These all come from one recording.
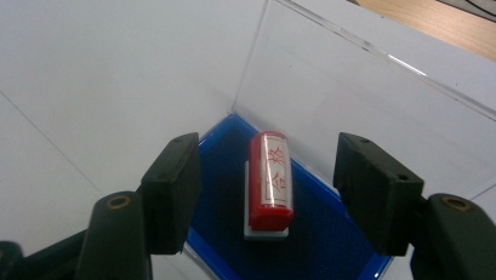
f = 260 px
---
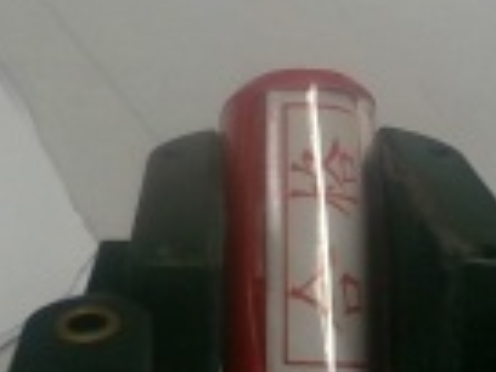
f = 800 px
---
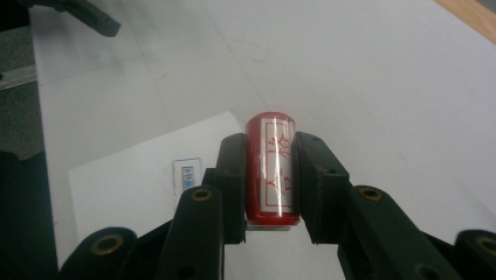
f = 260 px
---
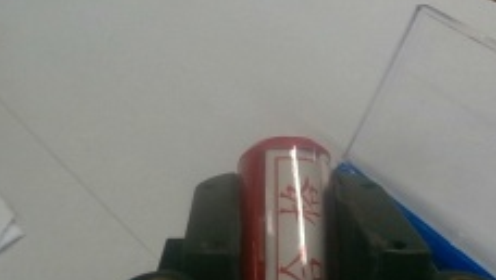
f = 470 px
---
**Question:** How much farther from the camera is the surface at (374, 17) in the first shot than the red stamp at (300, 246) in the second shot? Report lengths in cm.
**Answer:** 17.0 cm

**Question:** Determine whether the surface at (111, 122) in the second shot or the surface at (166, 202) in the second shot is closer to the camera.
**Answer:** the surface at (166, 202) in the second shot

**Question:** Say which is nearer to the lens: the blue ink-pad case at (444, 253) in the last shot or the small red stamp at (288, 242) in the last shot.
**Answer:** the small red stamp

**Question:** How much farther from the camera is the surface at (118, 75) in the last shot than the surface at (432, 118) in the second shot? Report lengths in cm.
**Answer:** 4.2 cm

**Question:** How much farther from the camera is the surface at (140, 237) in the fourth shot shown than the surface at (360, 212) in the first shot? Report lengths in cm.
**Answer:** 15.1 cm

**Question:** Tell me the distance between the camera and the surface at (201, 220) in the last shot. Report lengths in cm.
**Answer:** roughly 8.6 cm

